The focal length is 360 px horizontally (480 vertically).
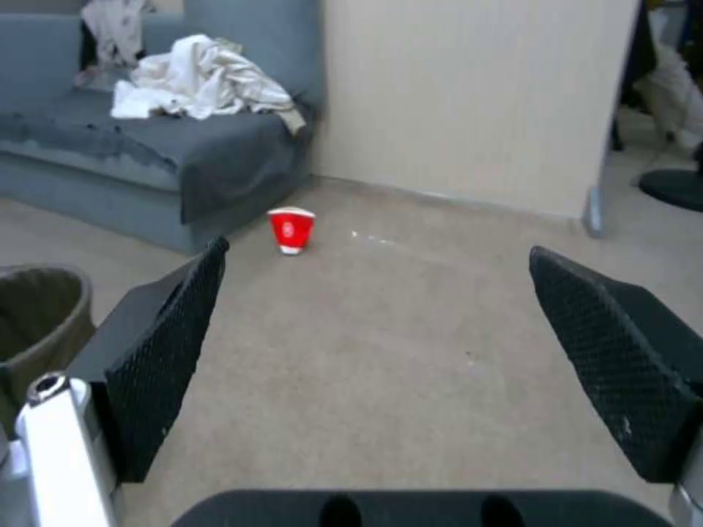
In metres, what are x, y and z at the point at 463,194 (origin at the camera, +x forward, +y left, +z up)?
(1.496, -0.462, 0.229)

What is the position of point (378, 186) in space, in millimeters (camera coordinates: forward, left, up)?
(1620, -114, 274)

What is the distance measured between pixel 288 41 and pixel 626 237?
4.496 ft

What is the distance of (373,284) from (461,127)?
702 millimetres

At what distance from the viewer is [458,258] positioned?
113.2cm

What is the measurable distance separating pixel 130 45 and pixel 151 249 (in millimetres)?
983

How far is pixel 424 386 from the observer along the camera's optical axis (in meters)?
0.74

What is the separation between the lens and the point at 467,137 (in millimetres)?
1416

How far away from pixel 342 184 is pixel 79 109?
3.494 feet

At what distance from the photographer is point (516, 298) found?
96.9 centimetres

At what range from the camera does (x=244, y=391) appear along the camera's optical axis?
73.1 centimetres

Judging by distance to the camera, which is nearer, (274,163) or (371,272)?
(371,272)

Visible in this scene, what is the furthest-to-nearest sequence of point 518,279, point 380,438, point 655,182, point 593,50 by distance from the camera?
point 655,182
point 593,50
point 518,279
point 380,438

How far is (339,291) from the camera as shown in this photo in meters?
1.01

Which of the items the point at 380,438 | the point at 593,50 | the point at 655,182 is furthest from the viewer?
the point at 655,182

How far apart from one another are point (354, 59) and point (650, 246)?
3.940ft

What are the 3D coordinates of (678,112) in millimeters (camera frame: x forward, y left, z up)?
(1828, -1687, 606)

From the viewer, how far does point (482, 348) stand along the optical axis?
81.8 centimetres

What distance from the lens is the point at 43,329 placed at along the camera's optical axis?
1.962ft

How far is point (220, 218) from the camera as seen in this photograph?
121.1cm

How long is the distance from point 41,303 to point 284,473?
0.46m

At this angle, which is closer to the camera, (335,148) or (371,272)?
(371,272)

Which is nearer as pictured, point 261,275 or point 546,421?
point 546,421
